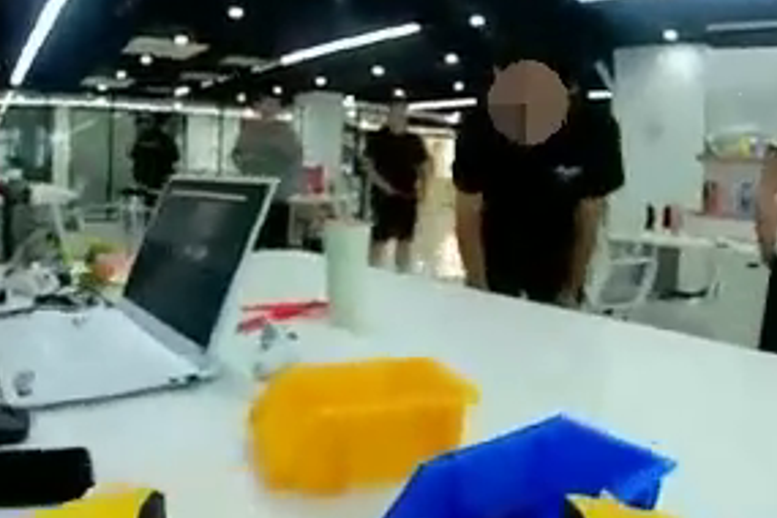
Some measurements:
Is the phone at pixel (9, 478)'s pixel x-coordinate less than half the image width?
Yes
If a lamp at the camera lit two equally pale objects, which would get less light, the phone at pixel (9, 478) or the laptop at pixel (143, 342)?
The laptop
Hooking the laptop at pixel (143, 342) and towing it leftward across the picture would take it which way, toward the centre or away from the centre?
Away from the centre
Does reaching the phone at pixel (9, 478) with the camera take a longer move than reaching the laptop at pixel (143, 342)?
No
